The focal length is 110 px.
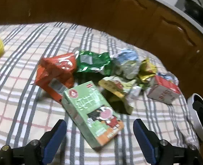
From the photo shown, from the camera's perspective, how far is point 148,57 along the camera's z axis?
37.3 centimetres

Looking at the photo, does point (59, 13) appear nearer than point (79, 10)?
Yes

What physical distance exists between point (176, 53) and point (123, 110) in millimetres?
695

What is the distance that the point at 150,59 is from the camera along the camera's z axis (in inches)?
14.69

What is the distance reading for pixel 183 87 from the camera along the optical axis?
64.1cm

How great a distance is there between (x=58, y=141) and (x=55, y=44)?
0.241m

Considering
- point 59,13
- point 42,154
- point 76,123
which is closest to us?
point 42,154

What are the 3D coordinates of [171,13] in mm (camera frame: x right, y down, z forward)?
(477, -485, 545)

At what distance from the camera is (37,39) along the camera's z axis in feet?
0.811

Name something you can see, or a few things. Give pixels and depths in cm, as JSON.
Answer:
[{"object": "red-and-white carton", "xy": [164, 90], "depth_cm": 22.1}, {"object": "orange wrapper", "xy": [55, 74], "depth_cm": 14.6}, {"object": "checked tablecloth", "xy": [14, 110], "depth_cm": 12.5}, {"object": "green carton", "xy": [92, 112], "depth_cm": 13.8}, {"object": "green foil bag", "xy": [94, 61], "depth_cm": 20.8}]

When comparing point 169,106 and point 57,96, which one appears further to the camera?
point 169,106

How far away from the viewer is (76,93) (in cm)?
14.4

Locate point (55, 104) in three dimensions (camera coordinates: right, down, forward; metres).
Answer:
(-0.071, 0.032, 0.158)

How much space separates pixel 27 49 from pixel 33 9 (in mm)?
1095

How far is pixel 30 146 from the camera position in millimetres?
59

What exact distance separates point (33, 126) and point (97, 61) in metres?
0.155

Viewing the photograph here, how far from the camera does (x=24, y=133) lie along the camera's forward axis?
4.36 inches

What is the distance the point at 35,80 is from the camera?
0.127m
